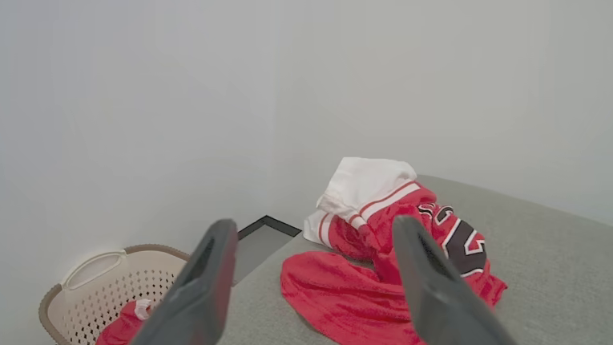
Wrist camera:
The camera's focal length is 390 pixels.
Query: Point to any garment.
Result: (342, 301)
